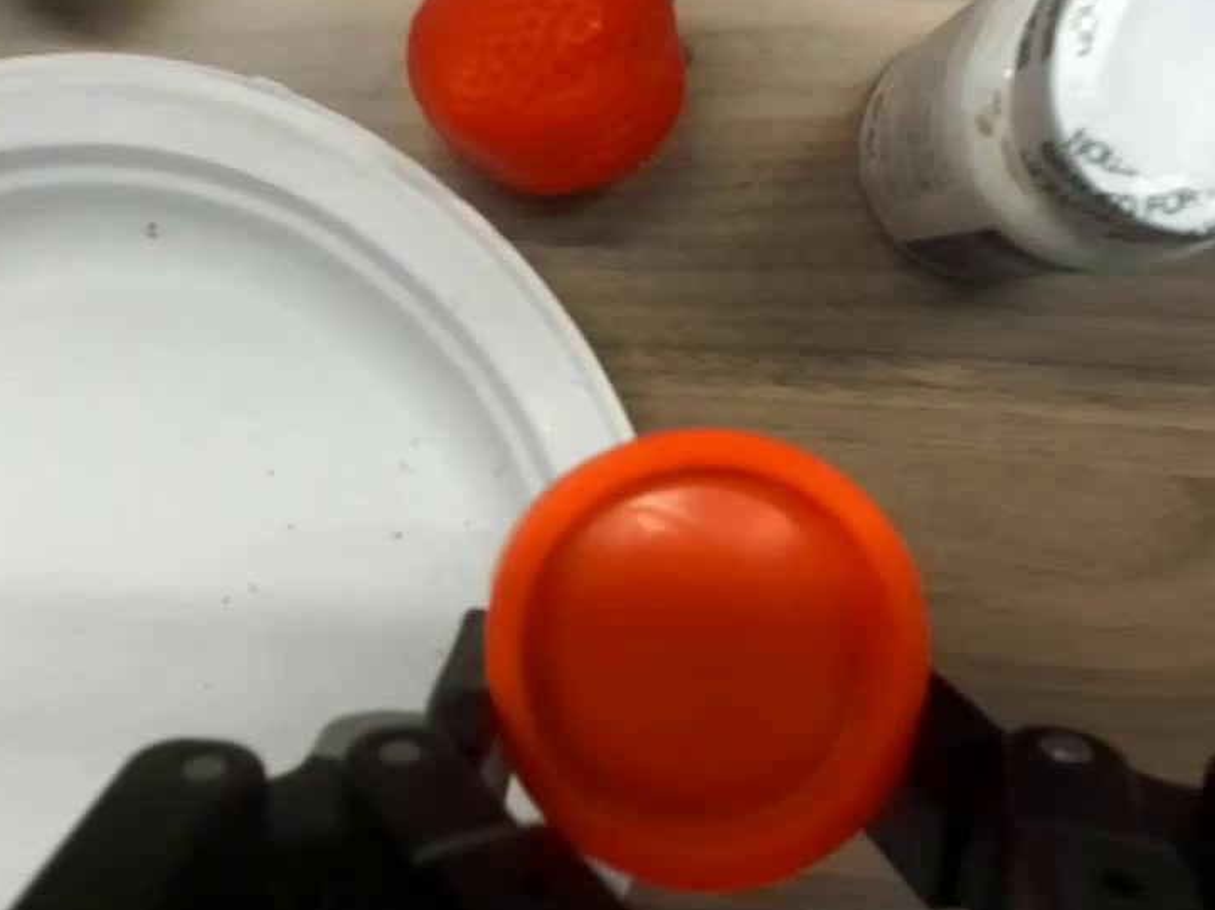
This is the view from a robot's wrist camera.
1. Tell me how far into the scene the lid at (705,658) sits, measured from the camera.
It's roughly 147 mm from the lens.
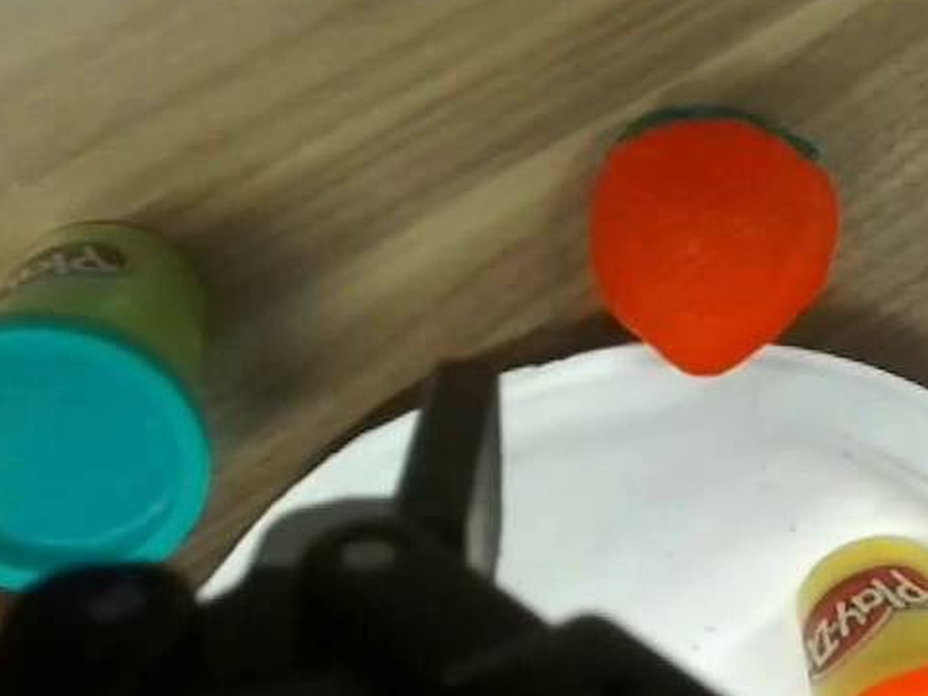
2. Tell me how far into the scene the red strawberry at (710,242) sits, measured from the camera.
It's roughly 242 mm from the lens.
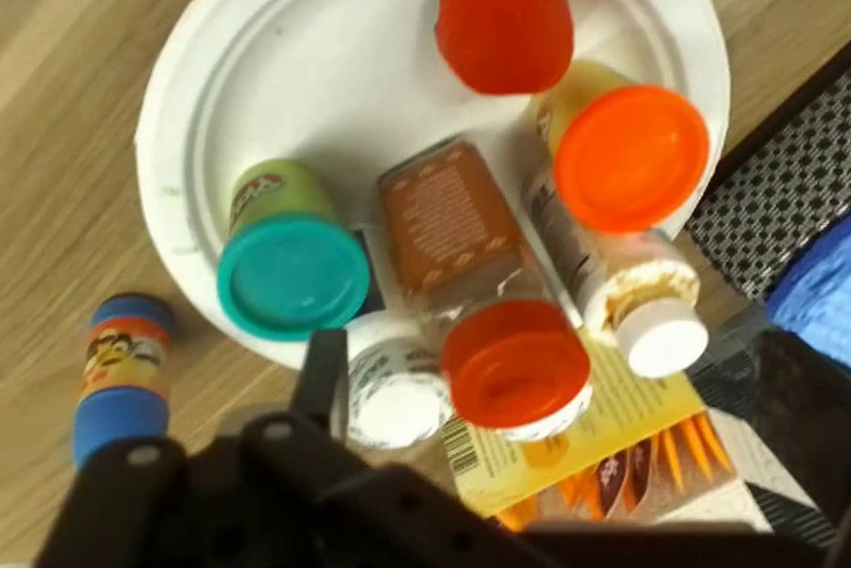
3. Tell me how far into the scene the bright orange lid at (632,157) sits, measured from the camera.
It's roughly 243 mm from the lens.
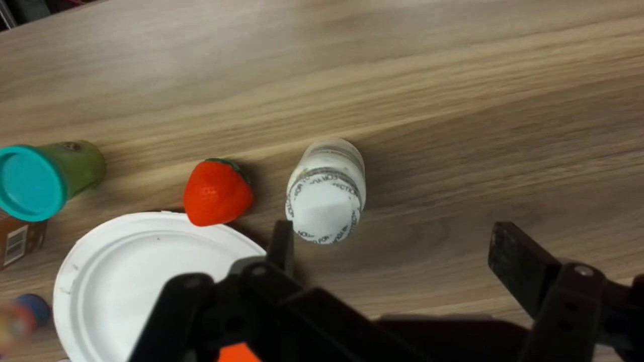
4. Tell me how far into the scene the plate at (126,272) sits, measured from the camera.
It's roughly 314 mm from the lens.
